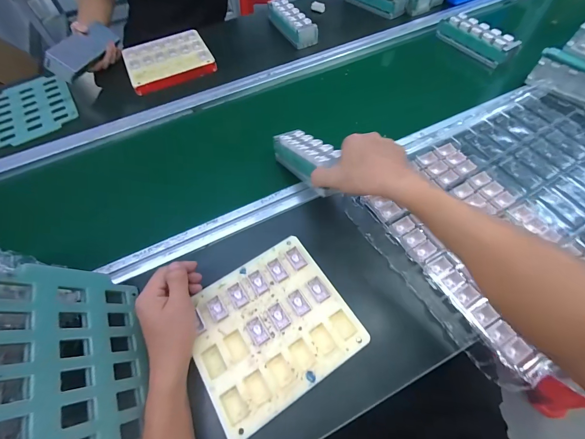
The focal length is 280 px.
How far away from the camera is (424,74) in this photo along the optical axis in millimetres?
931

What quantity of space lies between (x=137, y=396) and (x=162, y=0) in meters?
1.105

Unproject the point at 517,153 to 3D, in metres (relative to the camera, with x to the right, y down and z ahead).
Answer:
(0.413, -0.120, 0.508)

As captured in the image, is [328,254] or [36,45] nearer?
[328,254]

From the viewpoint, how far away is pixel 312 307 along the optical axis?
37.1 cm

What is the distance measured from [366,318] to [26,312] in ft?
1.319

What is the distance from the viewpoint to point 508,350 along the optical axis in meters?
0.349

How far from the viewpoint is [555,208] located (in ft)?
1.440

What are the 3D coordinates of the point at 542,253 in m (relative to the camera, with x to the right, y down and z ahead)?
(0.204, 0.028, 0.226)

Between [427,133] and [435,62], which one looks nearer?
[427,133]

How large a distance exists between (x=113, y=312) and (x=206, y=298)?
0.383ft

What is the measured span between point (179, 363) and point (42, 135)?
613mm

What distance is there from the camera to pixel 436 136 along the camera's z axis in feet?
1.731

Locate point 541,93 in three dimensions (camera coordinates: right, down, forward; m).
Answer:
(0.513, -0.259, 0.572)

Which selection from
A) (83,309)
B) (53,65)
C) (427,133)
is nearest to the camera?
(83,309)

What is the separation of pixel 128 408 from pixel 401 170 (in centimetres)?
40.0

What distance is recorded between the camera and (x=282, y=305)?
37.3cm

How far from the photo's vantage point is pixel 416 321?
0.384 metres

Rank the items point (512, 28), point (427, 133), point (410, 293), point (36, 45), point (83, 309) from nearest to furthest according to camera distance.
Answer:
point (83, 309) < point (410, 293) < point (427, 133) < point (512, 28) < point (36, 45)

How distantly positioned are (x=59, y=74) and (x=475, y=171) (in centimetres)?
89.3

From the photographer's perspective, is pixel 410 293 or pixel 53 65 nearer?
pixel 410 293

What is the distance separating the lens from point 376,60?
36.59 inches

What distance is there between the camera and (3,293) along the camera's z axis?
1.001 ft
